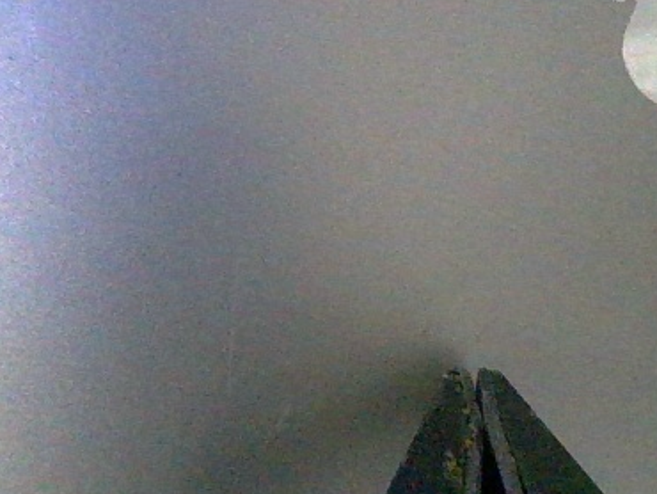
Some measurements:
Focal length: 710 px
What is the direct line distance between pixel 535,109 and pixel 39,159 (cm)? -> ~7.1 cm
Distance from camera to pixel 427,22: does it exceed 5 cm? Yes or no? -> yes
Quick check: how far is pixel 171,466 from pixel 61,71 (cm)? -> ~5.5 cm
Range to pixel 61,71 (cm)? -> ~9.8 cm
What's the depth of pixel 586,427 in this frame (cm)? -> ~10.7 cm
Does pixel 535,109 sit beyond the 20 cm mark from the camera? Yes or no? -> no
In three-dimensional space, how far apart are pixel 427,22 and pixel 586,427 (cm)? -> ~6.6 cm
